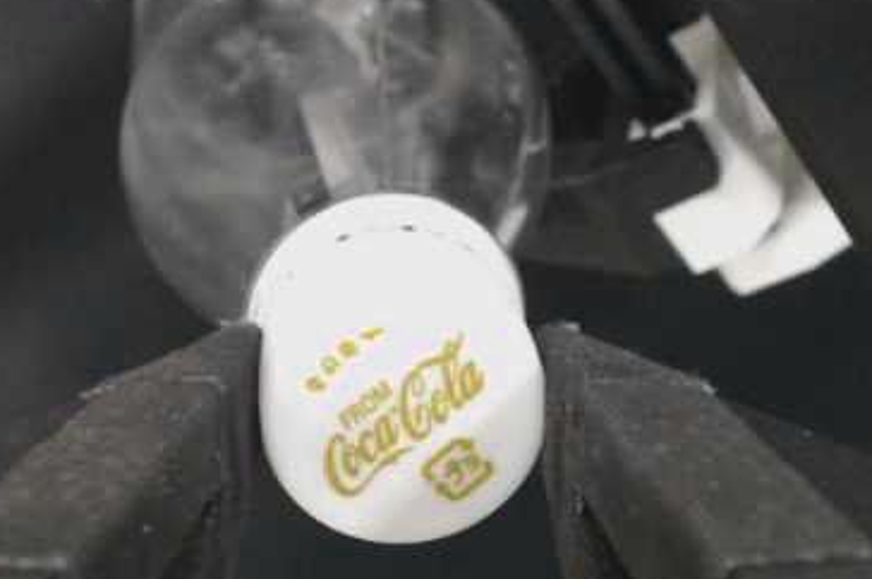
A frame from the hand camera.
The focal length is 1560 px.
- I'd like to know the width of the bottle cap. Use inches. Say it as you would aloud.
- one inch
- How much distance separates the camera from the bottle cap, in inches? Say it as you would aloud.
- six inches
